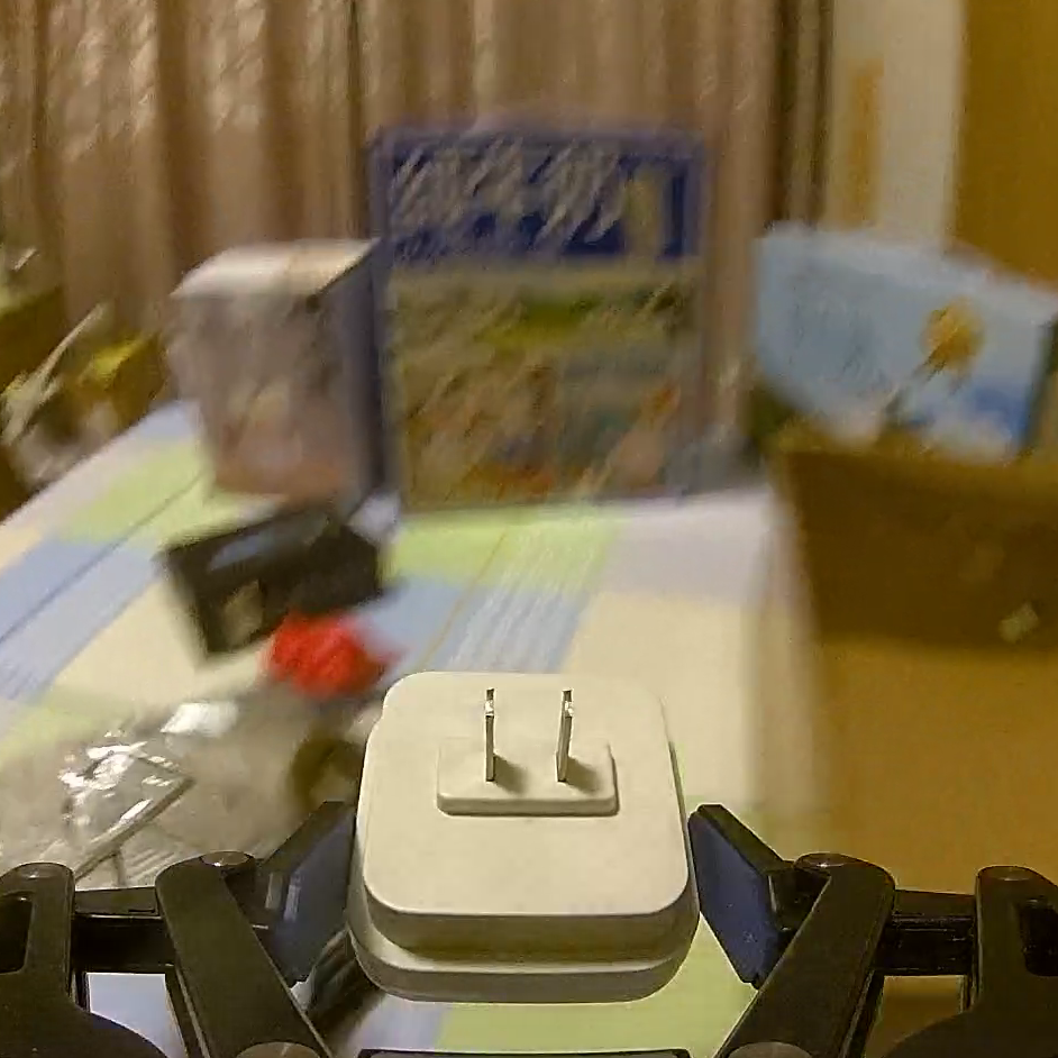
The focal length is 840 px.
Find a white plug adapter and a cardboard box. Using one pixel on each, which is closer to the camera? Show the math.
White plug adapter: pixel (521, 818), depth ≈ 12.5 cm
Cardboard box: pixel (995, 672), depth ≈ 45.4 cm
Comparison: 12.5 < 45.4
Closer: white plug adapter
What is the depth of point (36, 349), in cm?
125.3
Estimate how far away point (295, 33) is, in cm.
130.5
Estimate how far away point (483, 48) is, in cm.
127.8
